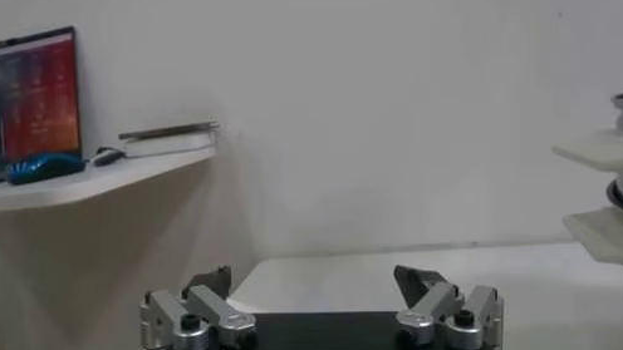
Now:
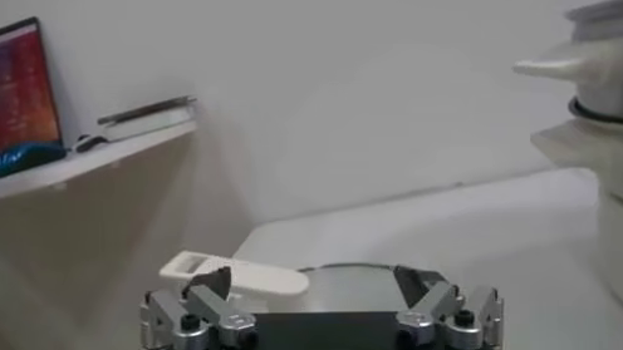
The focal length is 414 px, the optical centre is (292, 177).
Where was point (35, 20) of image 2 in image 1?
[72, 30]
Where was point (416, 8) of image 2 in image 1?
[449, 62]
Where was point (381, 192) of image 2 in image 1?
[394, 241]
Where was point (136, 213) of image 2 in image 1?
[143, 231]
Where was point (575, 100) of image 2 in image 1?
[615, 187]
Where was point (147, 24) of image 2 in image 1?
[180, 46]
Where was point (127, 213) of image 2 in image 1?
[134, 229]
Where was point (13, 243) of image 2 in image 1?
[17, 244]
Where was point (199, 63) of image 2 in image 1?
[226, 90]
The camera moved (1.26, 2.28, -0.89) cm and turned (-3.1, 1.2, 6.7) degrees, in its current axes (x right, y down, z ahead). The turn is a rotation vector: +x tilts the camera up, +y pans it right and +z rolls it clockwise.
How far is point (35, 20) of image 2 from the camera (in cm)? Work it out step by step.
Same point in image 1: (72, 30)
Lens distortion: small
Without the rotation = (72, 30) rotated by (3.1, -1.2, -6.7) degrees = (39, 31)
Disparity in y = 31 - 20 = 11 px
Pixels from centre = 31 - 177 = -146 px
Depth = (focal length × move down - pixels from centre × move ahead) / disparity = (414 × 2.28 - (-146) × (-0.89)) / 11 = (943.92 - 129.94) / 11 = 813.98 / 11 = 74.0 cm
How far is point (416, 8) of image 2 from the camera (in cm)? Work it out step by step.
Same point in image 1: (449, 62)
Lens distortion: small
Without the rotation = (449, 62) rotated by (3.1, -1.2, -6.7) degrees = (426, 21)
Disparity in y = 21 - 8 = 13 px
Pixels from centre = 21 - 177 = -156 px
Depth = (focal length × move down - pixels from centre × move ahead) / disparity = (414 × 2.28 - (-156) × (-0.89)) / 13 = (943.92 - 138.84) / 13 = 805.08 / 13 = 61.9 cm
